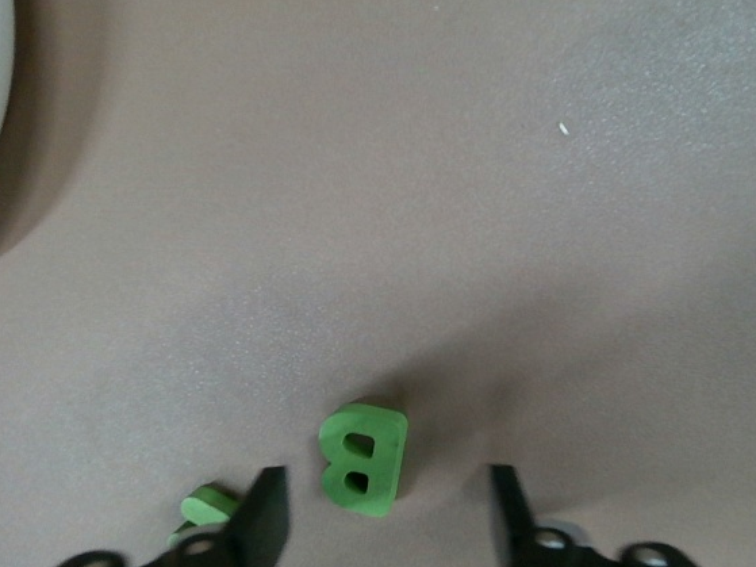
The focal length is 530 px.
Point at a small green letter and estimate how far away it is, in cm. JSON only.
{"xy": [363, 437], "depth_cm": 16.0}
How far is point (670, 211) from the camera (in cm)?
13.9
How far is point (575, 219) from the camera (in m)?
0.143
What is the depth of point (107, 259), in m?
0.169
